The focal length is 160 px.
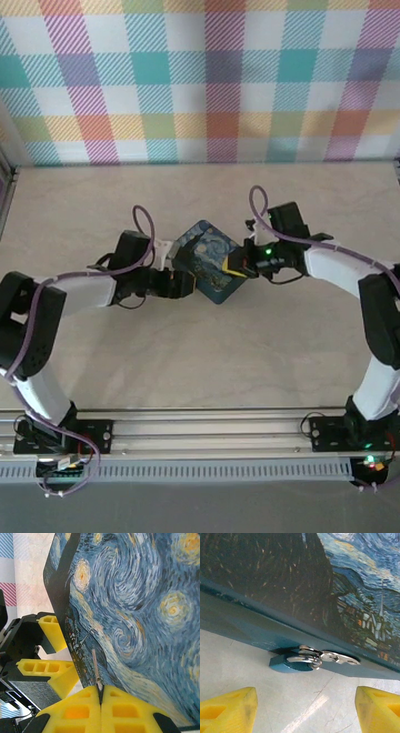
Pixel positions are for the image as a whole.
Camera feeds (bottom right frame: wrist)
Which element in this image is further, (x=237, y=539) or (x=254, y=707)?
(x=254, y=707)

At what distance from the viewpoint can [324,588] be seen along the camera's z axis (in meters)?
0.066

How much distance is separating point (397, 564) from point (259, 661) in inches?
4.55

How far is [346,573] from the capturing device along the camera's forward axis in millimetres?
74

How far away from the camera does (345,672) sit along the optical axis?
0.450ft

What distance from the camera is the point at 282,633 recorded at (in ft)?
0.213

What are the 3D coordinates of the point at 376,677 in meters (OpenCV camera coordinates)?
(0.057, 0.033, 0.118)

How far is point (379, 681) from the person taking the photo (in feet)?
0.627

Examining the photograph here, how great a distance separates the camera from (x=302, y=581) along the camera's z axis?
0.060 m

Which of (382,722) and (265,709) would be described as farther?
(265,709)

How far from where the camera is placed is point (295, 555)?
60 millimetres

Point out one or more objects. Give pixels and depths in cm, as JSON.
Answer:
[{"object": "starry-night box", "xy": [348, 579], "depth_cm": 7.4}, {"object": "tiny blue padlock", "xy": [291, 662], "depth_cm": 10.4}]

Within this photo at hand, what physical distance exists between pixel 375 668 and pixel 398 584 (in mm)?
54

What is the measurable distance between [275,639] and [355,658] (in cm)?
3.9

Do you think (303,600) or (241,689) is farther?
(241,689)

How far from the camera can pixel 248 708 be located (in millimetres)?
81

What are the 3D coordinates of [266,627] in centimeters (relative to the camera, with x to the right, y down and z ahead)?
(-1.2, -0.2, 6.1)

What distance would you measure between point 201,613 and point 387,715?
81mm
